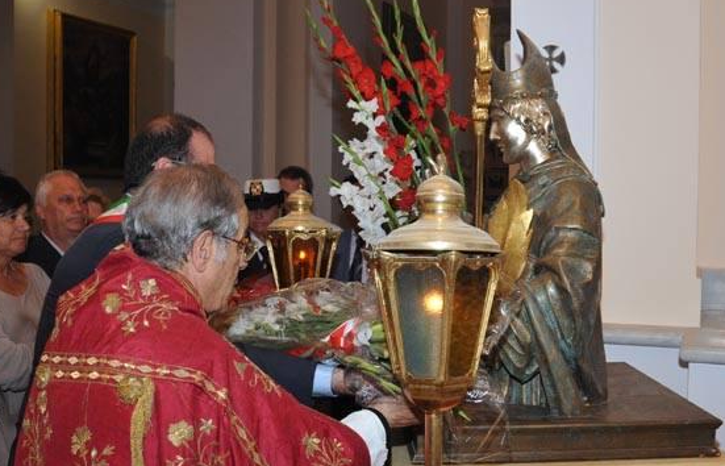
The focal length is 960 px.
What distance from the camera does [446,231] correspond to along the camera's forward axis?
179cm

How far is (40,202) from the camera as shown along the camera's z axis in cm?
522

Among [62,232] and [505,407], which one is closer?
[505,407]

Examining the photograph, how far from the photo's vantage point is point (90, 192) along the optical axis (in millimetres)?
6234

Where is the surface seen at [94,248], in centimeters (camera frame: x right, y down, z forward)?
(-81, 5, 289)

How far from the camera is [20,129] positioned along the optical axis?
39.3 ft

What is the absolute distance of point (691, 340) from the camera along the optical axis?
137 inches

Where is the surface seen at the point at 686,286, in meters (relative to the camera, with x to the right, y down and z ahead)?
(1.27, 0.21, 3.79)

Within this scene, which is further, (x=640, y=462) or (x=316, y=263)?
(x=316, y=263)

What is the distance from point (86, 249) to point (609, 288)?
6.74 ft

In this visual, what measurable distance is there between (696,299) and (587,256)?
4.79ft

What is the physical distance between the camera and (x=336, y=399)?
329cm

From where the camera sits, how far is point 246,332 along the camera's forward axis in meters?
2.55

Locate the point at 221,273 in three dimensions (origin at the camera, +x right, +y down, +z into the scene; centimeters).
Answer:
(-32, 9, 217)

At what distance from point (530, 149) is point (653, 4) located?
58.1 inches

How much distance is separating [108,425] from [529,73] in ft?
4.79

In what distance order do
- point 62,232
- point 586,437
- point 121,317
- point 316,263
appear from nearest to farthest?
point 121,317
point 586,437
point 316,263
point 62,232

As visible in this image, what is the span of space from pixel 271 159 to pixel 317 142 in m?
0.68

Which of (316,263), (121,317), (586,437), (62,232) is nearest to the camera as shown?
(121,317)

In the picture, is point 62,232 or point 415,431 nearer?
point 415,431

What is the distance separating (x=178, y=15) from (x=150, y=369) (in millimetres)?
7441

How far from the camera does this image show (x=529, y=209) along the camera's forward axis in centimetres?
254

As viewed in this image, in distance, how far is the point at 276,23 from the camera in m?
9.08
